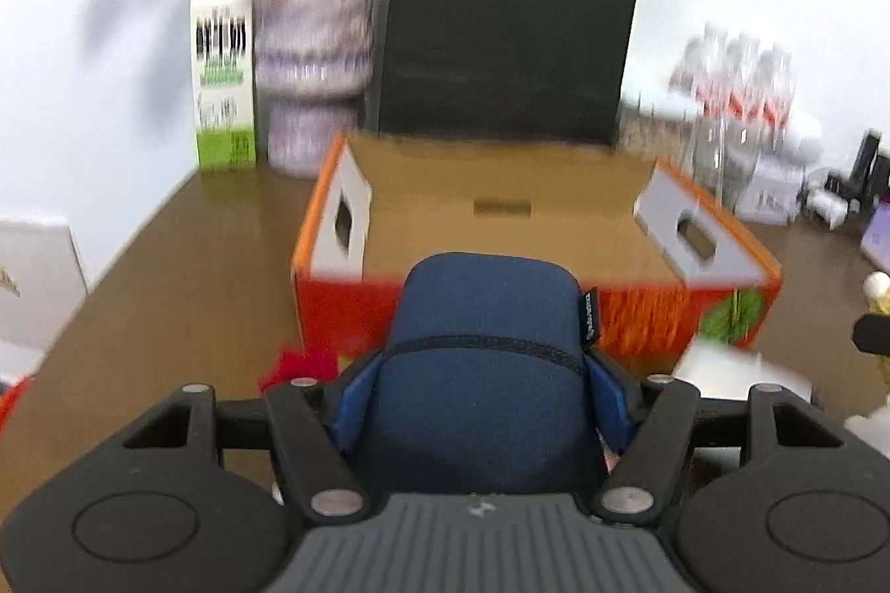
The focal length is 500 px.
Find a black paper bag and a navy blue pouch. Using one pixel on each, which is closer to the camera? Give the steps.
Black paper bag: at (508, 24), depth: about 47.1 cm
Navy blue pouch: at (488, 363), depth: about 12.1 cm
Compare the depths: 12.1 < 47.1
Closer: navy blue pouch
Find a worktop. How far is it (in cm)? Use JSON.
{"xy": [176, 270], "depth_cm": 34.5}
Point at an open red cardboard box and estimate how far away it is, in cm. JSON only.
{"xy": [535, 217], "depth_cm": 49.4}
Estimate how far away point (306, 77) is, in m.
0.456
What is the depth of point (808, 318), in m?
0.383
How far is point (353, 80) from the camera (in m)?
0.484
